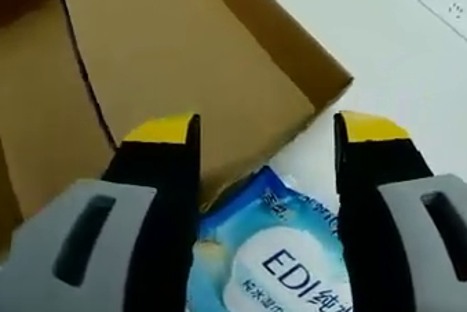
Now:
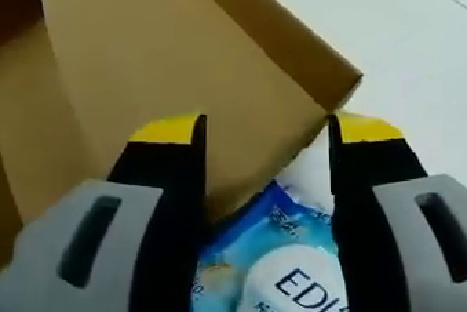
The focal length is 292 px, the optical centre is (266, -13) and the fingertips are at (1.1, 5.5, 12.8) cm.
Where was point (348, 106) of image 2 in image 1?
[342, 105]
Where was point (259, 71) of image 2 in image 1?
[260, 71]
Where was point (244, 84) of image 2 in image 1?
[247, 78]
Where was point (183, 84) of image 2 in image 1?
[190, 80]
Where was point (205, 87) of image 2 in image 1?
[209, 83]
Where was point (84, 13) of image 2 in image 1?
out of view
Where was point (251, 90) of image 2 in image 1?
[253, 83]
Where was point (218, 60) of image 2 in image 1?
[224, 54]
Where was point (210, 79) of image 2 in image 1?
[214, 76]
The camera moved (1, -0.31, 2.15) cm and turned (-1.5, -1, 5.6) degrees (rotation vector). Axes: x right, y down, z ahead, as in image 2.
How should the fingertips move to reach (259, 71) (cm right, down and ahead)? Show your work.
Same point in image 1: (260, 71)
Lens distortion: small
With the camera's turn undone = (260, 71) rotated by (1.5, 1, -5.6) degrees = (273, 63)
Parallax in x = 273 - 259 = 14 px
Pixels from centre = 273 - 266 = 7 px
Depth = (focal length × move right - pixels from centre × move ahead) / parallax = (292 × 1 - 7 × 2.15) / 14 = (292 - 15.05) / 14 = 276.95 / 14 = 19.8 cm
Right of the camera = (x - centre x) × depth / focal length = (259 - 266) × 19.8 / 292 = -0.5 cm
Down from the camera = (y - centre y) × depth / focal length = (71 - (-13)) × 19.8 / 292 = 5.7 cm
From the fingertips = (right, down, depth) - fingertips = (-0.5, 5.7, 19.8) - (1.1, 5.5, 12.8) = (-1.6, 0.2, 7.0) cm
Between the fingers? no
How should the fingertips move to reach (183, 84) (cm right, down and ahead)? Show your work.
Same point in image 1: (190, 80)
Lens distortion: too large to triangulate
Depth ≈ 16.8 cm
Right of the camera ≈ -5.1 cm
Down from the camera ≈ 6.0 cm
From the fingertips = (right, down, depth) - fingertips = (-5.1, 6.0, 16.8) - (1.1, 5.5, 12.8) = (-6.2, 0.5, 4.0) cm
Between the fingers? no
